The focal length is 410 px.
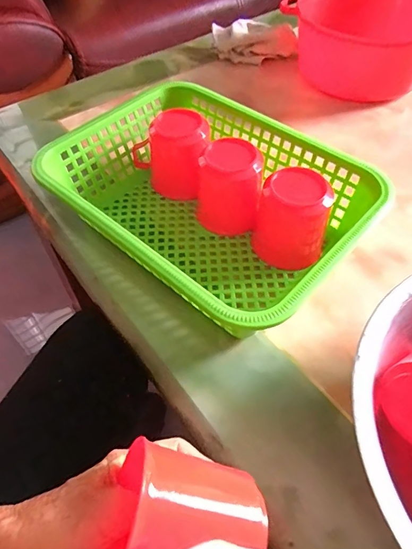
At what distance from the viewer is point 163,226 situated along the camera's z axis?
451 millimetres

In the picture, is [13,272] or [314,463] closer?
[314,463]

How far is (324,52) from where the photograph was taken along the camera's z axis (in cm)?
58.4

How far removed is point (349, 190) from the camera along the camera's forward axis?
0.406m

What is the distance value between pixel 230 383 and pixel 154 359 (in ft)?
0.228

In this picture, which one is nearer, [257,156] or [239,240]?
[257,156]

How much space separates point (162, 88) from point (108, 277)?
0.234 metres

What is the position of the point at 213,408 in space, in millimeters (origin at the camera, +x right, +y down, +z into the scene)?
(6, 110, 337)

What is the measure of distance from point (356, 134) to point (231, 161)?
0.815ft

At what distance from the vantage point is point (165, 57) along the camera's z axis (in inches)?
28.12

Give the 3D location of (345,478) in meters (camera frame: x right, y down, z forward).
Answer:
(0.099, 0.145, 0.291)

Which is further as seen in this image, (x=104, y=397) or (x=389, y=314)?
(x=104, y=397)

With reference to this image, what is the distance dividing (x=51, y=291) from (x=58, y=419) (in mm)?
843

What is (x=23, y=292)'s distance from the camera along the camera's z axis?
1221mm

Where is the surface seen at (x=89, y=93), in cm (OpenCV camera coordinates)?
(-17.7, -27.6, 62.6)

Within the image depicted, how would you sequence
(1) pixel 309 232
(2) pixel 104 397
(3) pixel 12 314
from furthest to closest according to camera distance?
1. (3) pixel 12 314
2. (2) pixel 104 397
3. (1) pixel 309 232

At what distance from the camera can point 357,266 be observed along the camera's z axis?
419mm

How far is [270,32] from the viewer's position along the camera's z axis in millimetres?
651

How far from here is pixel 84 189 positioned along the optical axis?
18.08 inches

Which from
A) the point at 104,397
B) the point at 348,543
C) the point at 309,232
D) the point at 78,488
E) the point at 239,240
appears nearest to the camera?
the point at 78,488

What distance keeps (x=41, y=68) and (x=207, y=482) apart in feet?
3.336

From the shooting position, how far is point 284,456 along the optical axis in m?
0.308

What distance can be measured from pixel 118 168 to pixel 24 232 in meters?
0.802
